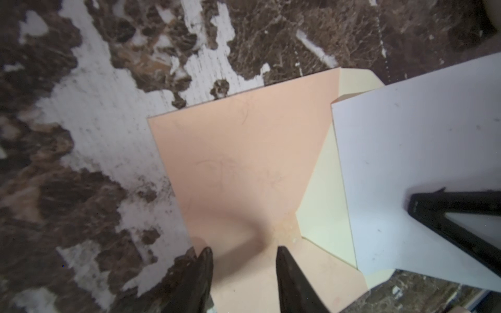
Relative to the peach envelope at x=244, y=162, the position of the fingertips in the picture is lower.
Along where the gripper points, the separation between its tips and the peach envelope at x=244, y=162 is 2.3 cm.
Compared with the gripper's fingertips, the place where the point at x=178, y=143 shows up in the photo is higher.
